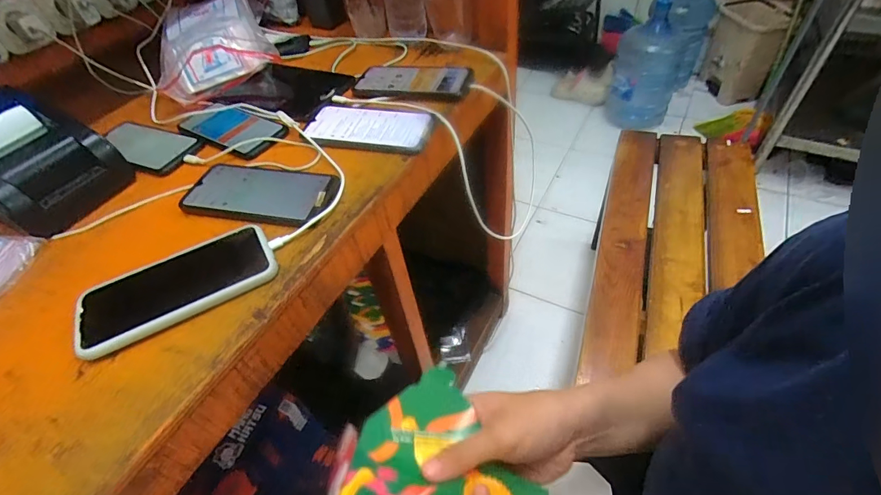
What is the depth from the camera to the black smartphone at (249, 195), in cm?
47.6
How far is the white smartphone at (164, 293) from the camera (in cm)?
39.3
